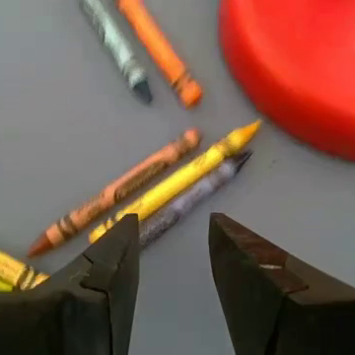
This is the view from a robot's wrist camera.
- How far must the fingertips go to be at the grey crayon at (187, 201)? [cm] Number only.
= 3.3
